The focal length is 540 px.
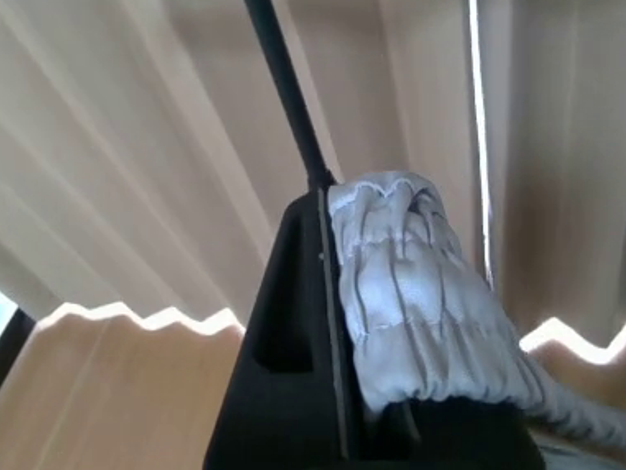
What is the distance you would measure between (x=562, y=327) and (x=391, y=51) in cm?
74.9

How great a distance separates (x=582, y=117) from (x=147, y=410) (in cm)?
118.5

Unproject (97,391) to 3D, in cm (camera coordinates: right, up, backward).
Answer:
(-58.2, -42.5, -143.7)

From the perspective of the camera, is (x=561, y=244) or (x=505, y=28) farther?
(x=561, y=244)

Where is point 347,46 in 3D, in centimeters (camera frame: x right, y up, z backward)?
(4.2, 23.1, -65.7)

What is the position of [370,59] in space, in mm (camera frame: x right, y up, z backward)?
(71, 217, -664)

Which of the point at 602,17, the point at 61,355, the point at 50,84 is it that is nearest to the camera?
the point at 602,17

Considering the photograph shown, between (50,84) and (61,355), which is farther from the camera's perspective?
(61,355)

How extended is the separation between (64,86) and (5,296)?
0.97 meters

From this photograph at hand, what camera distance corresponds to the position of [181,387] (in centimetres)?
137.6

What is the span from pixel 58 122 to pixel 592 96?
79.9 centimetres

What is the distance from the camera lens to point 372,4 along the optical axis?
60.4 centimetres

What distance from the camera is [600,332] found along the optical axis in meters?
1.08

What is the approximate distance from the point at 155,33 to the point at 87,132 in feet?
0.90

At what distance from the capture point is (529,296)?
1028 millimetres

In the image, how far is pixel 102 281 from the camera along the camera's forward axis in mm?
1344

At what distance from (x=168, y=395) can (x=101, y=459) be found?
220 millimetres

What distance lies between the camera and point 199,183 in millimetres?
943

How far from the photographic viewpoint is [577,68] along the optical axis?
620 millimetres

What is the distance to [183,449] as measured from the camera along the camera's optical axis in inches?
50.21

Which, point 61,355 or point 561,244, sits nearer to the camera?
point 561,244

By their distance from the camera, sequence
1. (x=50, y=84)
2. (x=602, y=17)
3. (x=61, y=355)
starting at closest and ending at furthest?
(x=602, y=17), (x=50, y=84), (x=61, y=355)

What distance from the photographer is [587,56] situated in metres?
0.61
